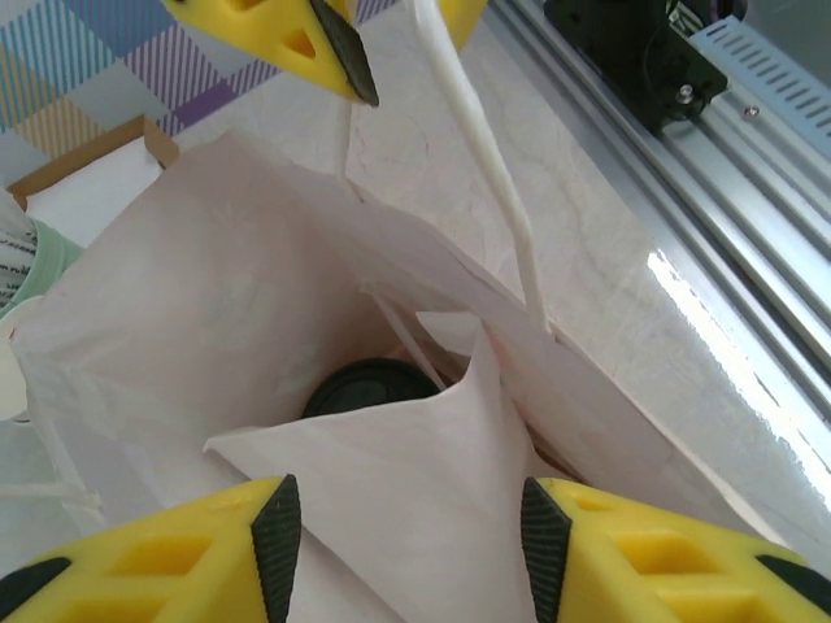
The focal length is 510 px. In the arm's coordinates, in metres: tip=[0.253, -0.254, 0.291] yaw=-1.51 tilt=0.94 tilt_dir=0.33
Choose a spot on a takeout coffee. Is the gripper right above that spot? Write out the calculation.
Takeout coffee: pixel (370, 387)
Where the gripper would land: (511, 525)
Offset right in the image ≈ -0.078 m
Offset up in the image ≈ 0.072 m
Image right, in the arm's axes = (cos(yaw), sin(yaw)) = (cos(-1.51), sin(-1.51)) = (0.061, -0.998)
Image up, in the arm's axes = (-sin(yaw), cos(yaw)) = (0.998, 0.061)
Move = offset right · image right + offset up · image up = -0.078 · (0.061, -0.998) + 0.072 · (0.998, 0.061) = (0.067, 0.082) m
Target = tip + move = (0.253, -0.254) + (0.067, 0.082) = (0.320, -0.172) m
Length of the move = √(0.067² + 0.082²) = 0.106 m
Lined up (within 0.02 m)? 0.106 ≥ 0.02, so no
